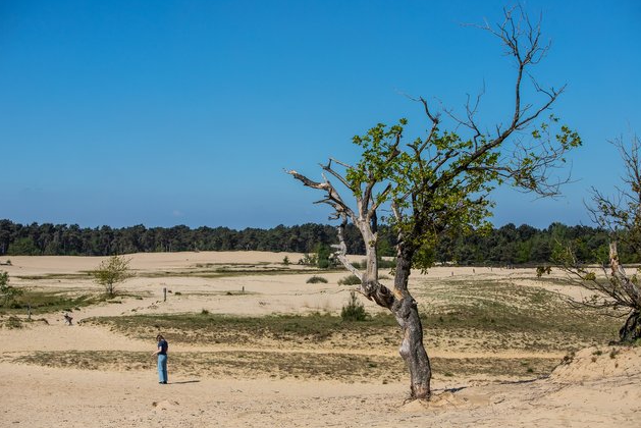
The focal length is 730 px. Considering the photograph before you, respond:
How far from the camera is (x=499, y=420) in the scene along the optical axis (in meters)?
14.2

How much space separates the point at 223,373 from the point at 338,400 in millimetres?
7536

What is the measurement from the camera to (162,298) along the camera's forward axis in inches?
2269

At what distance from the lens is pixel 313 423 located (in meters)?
17.0

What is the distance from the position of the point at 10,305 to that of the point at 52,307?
220 inches

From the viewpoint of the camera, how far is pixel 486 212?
1766cm

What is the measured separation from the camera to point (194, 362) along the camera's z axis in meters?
29.1

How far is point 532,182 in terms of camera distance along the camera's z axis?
1730 centimetres

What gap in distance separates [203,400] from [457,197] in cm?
1035

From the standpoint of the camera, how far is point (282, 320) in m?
43.3

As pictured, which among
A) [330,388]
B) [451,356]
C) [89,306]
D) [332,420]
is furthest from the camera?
[89,306]

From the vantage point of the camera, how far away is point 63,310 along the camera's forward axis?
46.3 m

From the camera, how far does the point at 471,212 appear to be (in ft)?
57.9

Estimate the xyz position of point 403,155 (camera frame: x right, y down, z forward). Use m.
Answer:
(1.92, -1.36, 17.05)

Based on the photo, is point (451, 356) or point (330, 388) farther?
point (451, 356)

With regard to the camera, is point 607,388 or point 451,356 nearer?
point 607,388

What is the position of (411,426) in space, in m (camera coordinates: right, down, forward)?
(1.85, 4.33, 14.92)

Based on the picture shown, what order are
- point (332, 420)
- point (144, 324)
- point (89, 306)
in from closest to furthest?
1. point (332, 420)
2. point (144, 324)
3. point (89, 306)

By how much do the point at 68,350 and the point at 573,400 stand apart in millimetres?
25476

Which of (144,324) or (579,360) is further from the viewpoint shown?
(144,324)

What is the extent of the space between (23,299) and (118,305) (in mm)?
13559

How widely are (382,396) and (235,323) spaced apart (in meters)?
20.3

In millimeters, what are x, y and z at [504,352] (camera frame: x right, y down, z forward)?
(8613, 6448, 34220)
